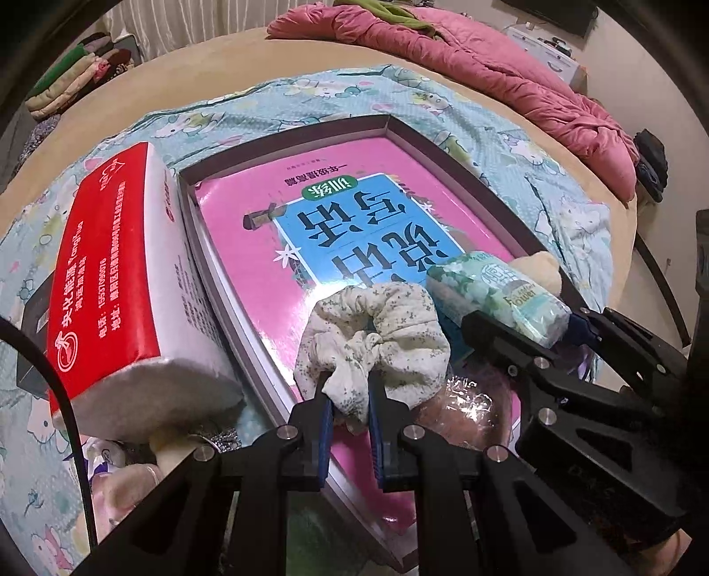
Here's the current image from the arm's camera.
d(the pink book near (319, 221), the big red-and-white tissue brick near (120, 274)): 14 centimetres
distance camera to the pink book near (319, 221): 19 centimetres
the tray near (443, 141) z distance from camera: 25 centimetres
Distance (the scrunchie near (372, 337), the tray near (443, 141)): 26 centimetres
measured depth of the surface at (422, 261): 19 centimetres
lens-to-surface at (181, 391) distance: 9 centimetres
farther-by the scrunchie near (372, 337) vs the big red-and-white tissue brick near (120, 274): 5 centimetres
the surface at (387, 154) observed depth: 24 centimetres
